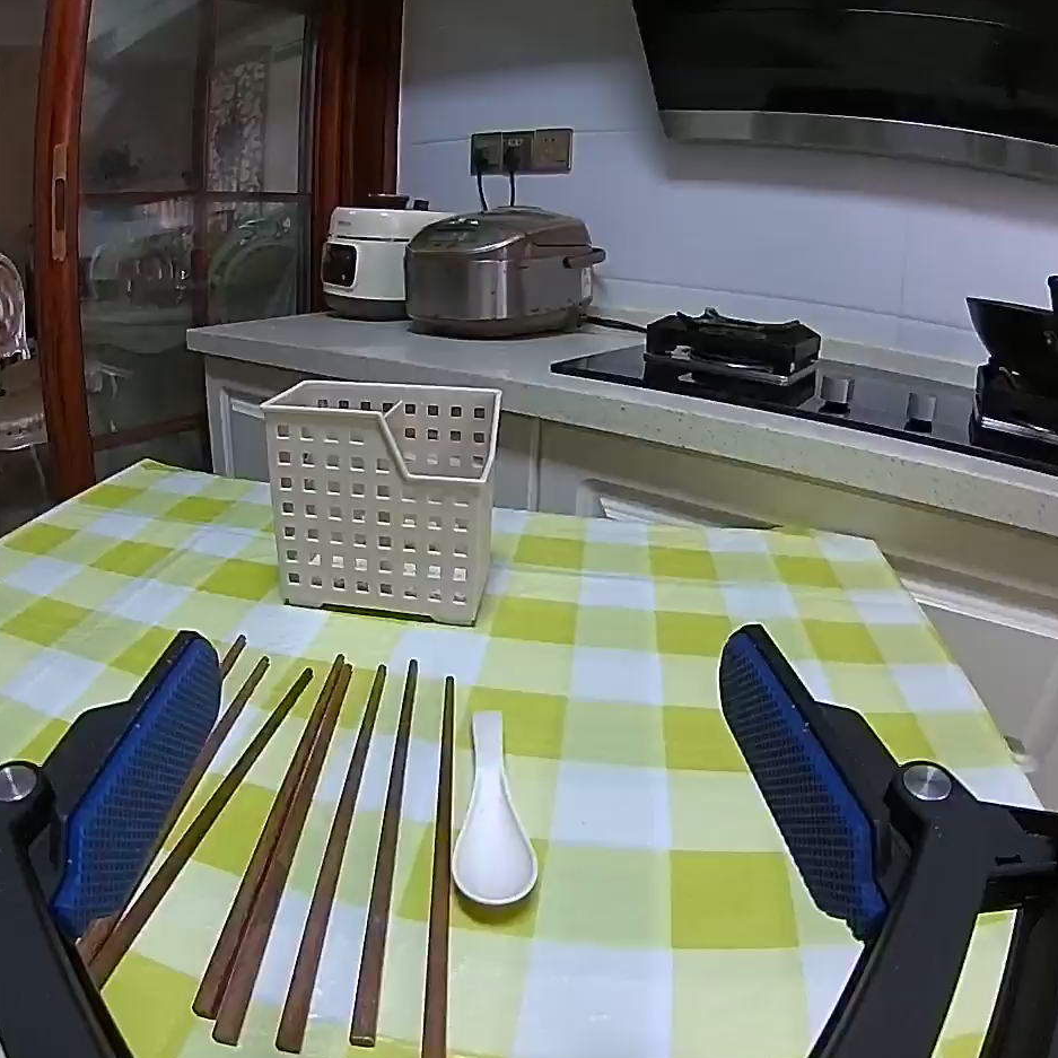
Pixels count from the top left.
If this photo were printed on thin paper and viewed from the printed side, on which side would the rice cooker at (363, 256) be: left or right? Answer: left
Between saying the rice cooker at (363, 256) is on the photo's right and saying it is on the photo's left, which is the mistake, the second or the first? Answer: the first
